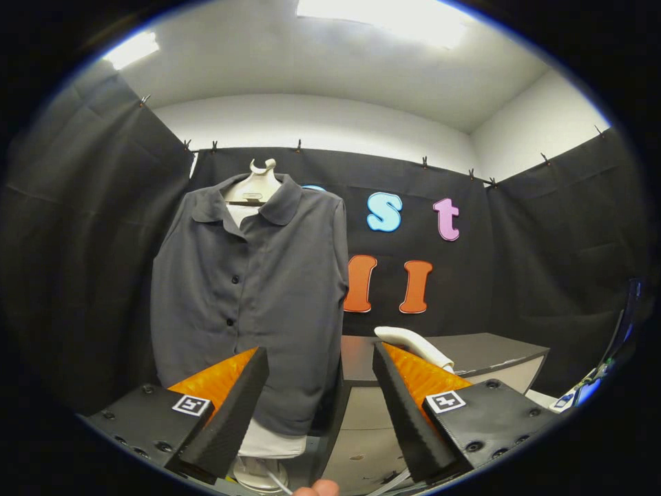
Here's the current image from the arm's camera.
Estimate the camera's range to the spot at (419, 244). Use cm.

121.0 centimetres.

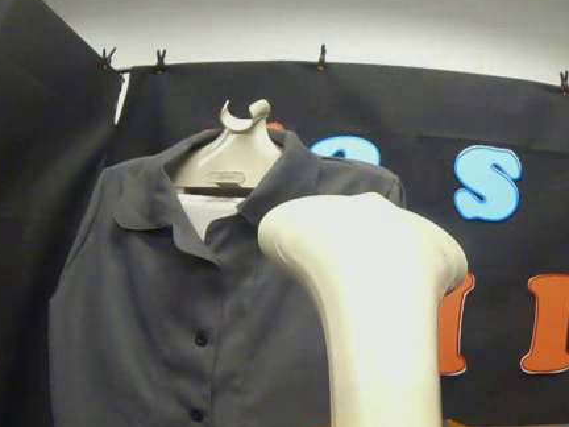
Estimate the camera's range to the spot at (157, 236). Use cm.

51.1 centimetres.

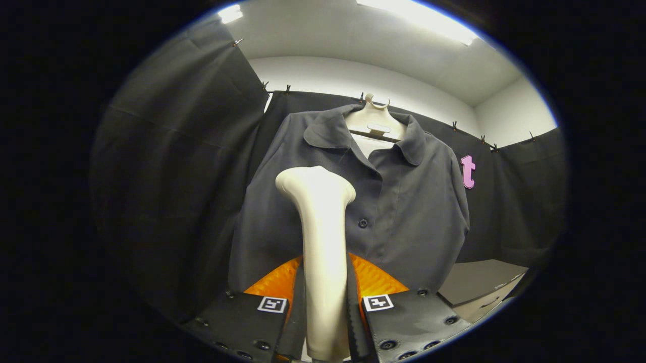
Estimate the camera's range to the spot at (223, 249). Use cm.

75.9 centimetres.

